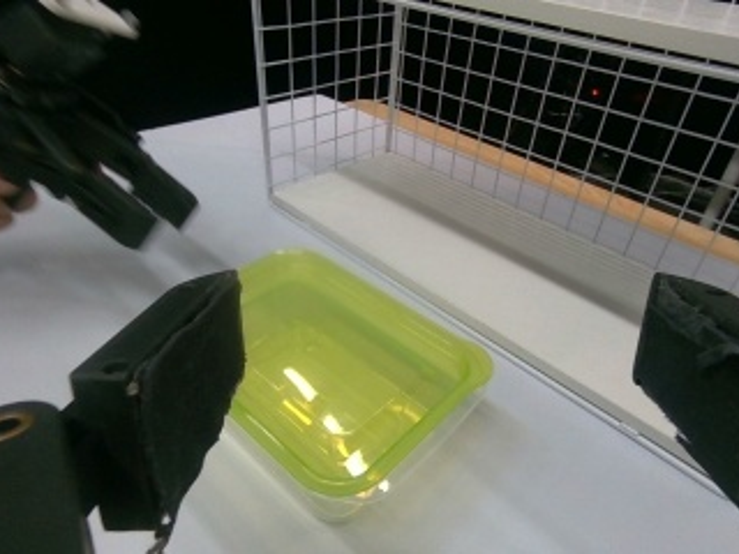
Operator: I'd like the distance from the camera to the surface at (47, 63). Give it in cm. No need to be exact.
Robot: Estimated at 28 cm.
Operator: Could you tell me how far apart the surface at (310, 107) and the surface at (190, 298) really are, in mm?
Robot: That's roughly 660 mm.
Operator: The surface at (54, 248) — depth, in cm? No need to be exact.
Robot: Its depth is about 39 cm.
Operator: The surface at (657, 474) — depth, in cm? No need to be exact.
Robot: 25 cm or so.
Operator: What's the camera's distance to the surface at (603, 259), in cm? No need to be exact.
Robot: Approximately 39 cm.
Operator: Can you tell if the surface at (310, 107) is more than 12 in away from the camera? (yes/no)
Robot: yes
